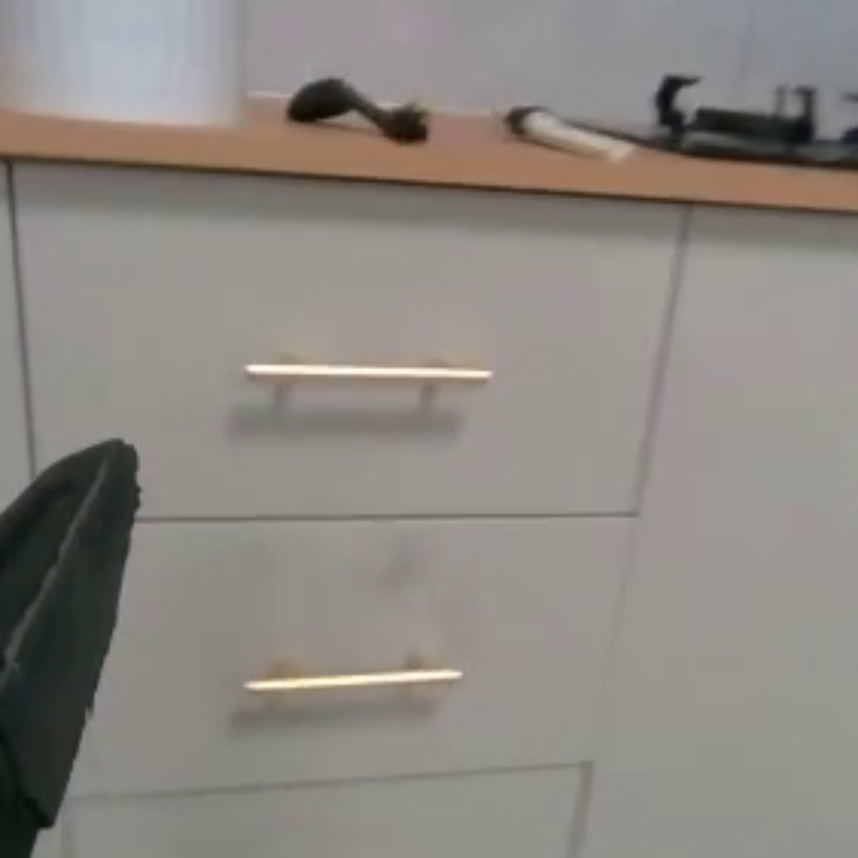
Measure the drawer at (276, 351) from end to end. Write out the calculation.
Actual size ~ 39.8 cm
Edge pixels: (30, 335), (652, 376)
Size in the image = sqrt((652 - 30)**2 + (376 - 335)**2) = 623 px
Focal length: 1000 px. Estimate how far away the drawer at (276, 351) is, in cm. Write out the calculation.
Depth = focal length * actual size / size in the image = 1000 * 39.8 / 623 = 63.9 cm
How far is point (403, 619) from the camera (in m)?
0.726
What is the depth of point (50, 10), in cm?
50.5
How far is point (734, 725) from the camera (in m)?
0.859
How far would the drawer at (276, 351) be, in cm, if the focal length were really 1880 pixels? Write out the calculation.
Depth = focal length * actual size / size in the image = 1880 * 39.8 / 623 = 120.1 cm
